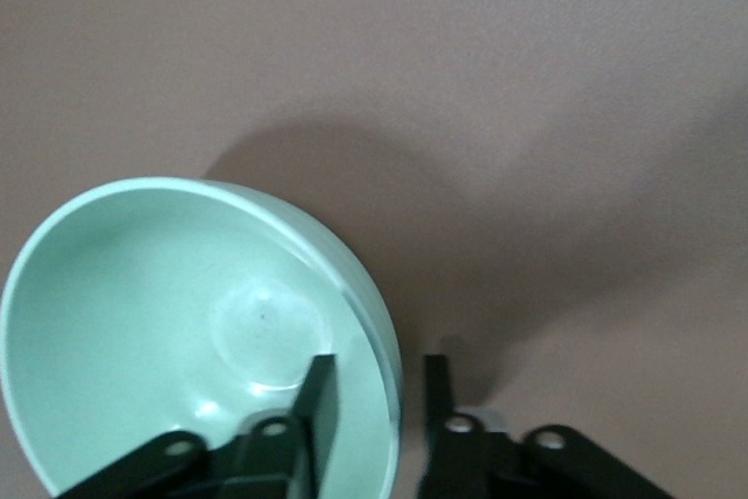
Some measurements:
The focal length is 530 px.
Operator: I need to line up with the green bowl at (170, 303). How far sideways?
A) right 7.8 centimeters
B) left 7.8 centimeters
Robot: B
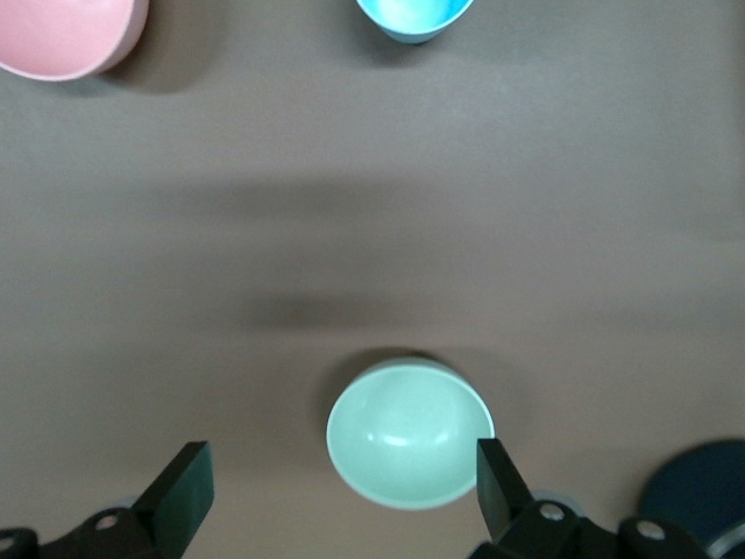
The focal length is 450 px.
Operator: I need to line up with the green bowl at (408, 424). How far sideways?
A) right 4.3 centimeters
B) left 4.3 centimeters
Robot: A
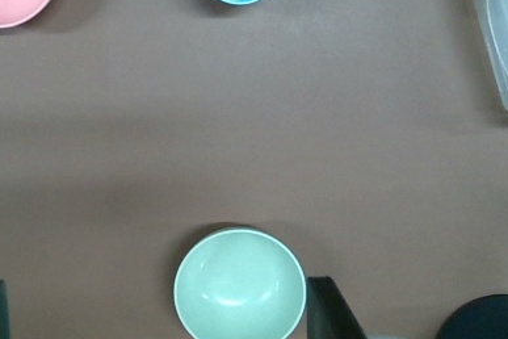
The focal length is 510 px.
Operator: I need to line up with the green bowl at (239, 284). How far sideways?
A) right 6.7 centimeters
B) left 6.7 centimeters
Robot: A
